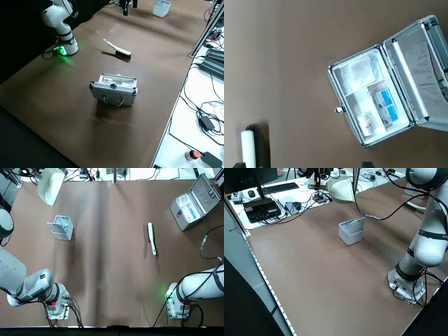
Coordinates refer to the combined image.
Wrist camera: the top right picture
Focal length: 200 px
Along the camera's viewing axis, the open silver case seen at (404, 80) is 558 millimetres out.
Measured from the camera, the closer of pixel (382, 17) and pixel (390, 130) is pixel (390, 130).
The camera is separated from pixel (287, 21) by 652 millimetres.
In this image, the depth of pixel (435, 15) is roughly 698 millimetres.
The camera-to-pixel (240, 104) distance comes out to 631 millimetres.
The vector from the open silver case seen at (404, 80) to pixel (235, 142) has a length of 560 millimetres.
